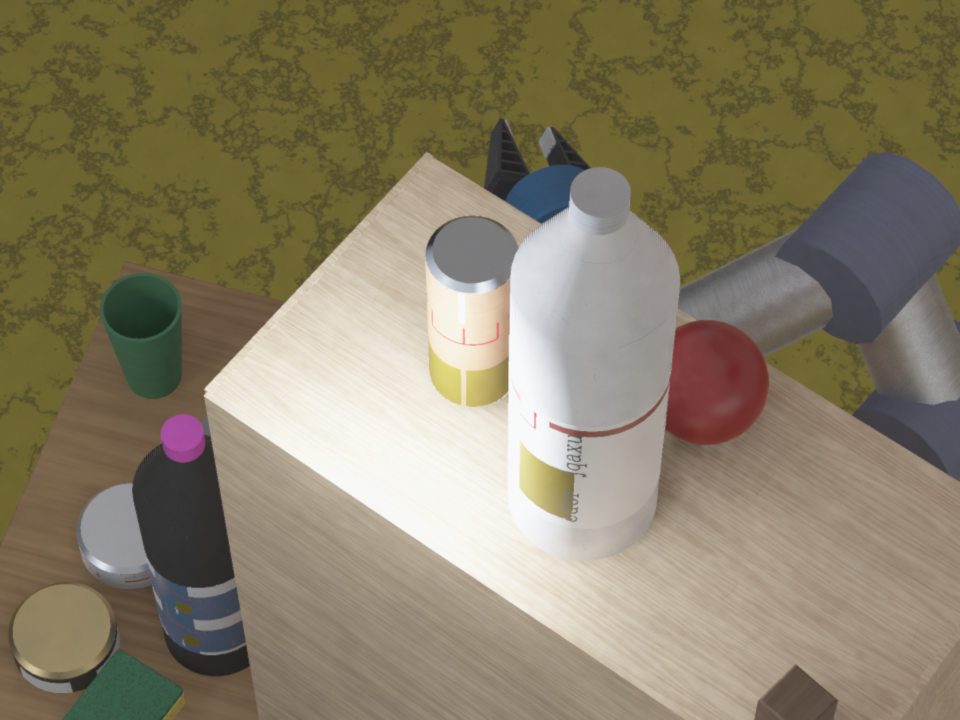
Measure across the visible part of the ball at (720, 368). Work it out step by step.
Real size ≈ 7.0 cm
Edge pixels: (713, 444), (725, 323)
Size in pixels = √((725 - 713)² + (444 - 323)²) = 122 px
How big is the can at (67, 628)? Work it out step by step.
Real size ≈ 8.8 cm
Edge pixels: (26, 678), (97, 592)
Size in pixels = √((97 - 26)² + (678 - 592)²) = 112 px
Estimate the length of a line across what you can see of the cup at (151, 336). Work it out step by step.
Real size ≈ 6.1 cm
Edge pixels: (108, 336), (181, 336)
Size in pixels = 181 - 108 = 73 px
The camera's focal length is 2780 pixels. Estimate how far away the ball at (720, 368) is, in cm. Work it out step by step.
Distance = focal length · real size / size in pixels = 2780 · 7.0 / 122 = 159.5 cm
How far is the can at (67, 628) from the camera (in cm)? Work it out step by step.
Distance = focal length · real size / size in pixels = 2780 · 8.8 / 112 = 218.4 cm
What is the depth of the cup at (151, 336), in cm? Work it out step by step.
Distance = focal length · real size / size in pixels = 2780 · 6.1 / 73 = 232.3 cm
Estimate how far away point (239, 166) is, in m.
3.599
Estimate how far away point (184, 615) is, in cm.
212.6
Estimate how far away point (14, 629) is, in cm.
219.6
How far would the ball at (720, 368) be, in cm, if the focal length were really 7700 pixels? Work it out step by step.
Distance = focal length · real size / size in pixels = 7700 · 7.0 / 122 = 441.8 cm
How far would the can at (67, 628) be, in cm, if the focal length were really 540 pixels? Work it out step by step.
Distance = focal length · real size / size in pixels = 540 · 8.8 / 112 = 42.4 cm
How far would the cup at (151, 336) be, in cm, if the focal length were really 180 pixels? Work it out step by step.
Distance = focal length · real size / size in pixels = 180 · 6.1 / 73 = 15.0 cm
